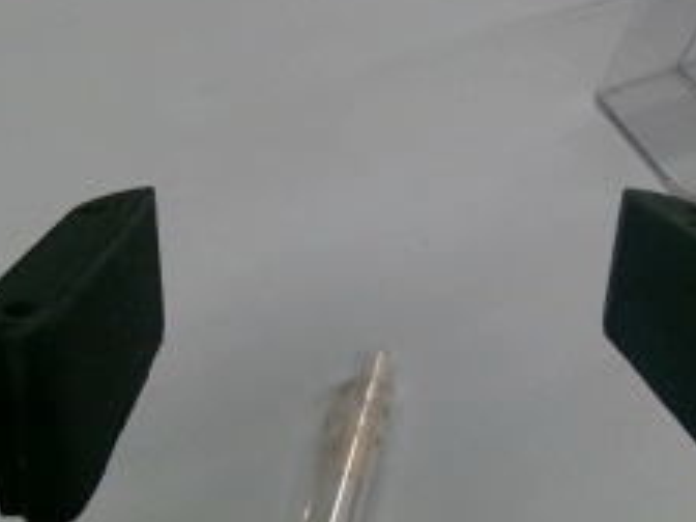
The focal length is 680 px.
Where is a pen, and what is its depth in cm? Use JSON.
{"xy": [358, 408], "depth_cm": 18.8}
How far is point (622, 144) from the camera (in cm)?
25.0
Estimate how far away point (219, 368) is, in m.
0.194
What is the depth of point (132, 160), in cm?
23.7
